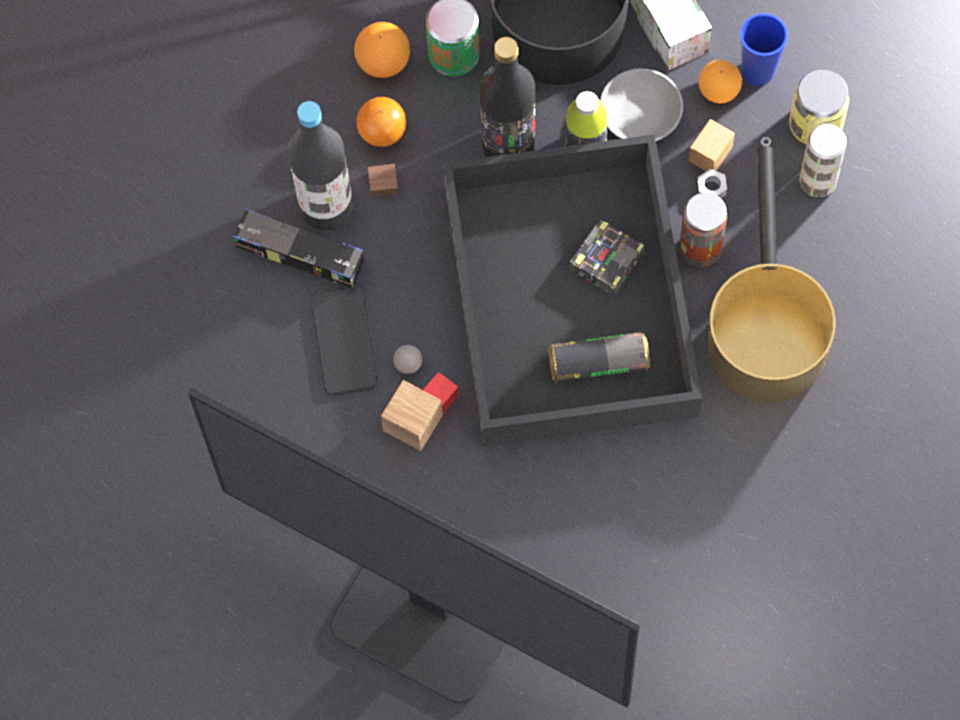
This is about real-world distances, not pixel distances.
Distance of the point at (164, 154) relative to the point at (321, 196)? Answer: 1.0 ft.
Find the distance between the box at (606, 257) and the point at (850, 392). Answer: 1.3 ft.
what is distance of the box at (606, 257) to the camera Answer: 12.3 ft.
